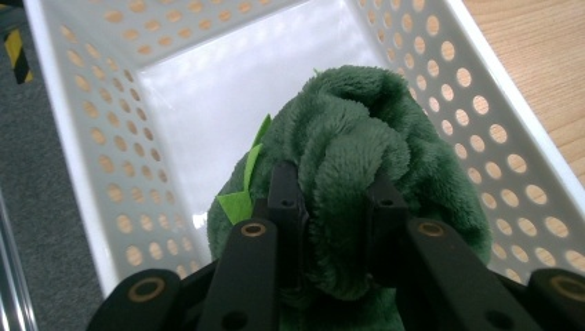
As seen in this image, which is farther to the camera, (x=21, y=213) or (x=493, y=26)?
(x=21, y=213)

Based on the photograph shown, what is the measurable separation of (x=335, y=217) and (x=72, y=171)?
0.10 m

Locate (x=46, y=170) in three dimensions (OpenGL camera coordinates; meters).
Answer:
(-0.704, -0.013, -0.848)

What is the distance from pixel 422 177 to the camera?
9.6cm

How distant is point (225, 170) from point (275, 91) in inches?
2.39

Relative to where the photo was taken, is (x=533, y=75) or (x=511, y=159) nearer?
(x=511, y=159)

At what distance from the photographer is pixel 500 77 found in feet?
0.38

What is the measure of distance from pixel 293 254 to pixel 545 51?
0.22 metres

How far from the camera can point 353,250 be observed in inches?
3.29

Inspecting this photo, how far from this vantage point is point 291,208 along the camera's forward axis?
0.07 metres

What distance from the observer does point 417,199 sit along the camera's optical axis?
100 millimetres

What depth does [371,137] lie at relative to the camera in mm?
84

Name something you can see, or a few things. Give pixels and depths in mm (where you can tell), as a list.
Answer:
- basket (95, 138): 132 mm
- green cloth (358, 138)
- light green tag (239, 208)

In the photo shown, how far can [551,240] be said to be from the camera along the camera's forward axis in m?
0.12

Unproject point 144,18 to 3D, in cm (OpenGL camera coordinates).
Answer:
(-8.6, 8.5, -17.2)

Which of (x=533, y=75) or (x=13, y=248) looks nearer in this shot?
(x=533, y=75)

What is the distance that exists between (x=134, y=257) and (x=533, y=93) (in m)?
0.24

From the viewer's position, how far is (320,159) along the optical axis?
8.5 centimetres
